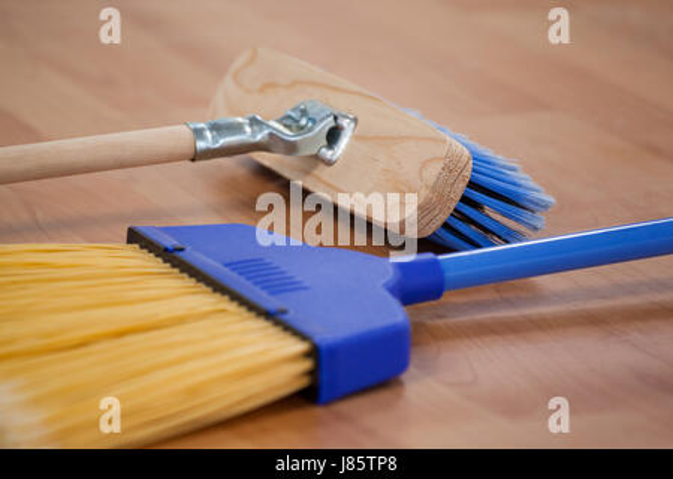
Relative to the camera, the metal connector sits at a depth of 109.9 cm.
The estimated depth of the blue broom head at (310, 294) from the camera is 88.6 cm.
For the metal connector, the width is 2.5 cm.
